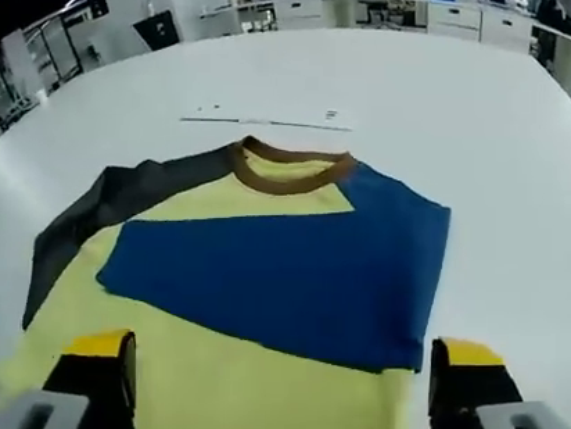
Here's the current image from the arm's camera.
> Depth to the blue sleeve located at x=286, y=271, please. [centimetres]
22.8 cm
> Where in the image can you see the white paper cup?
There isn't a white paper cup in this view.
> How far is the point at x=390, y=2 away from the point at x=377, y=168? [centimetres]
432.8 cm
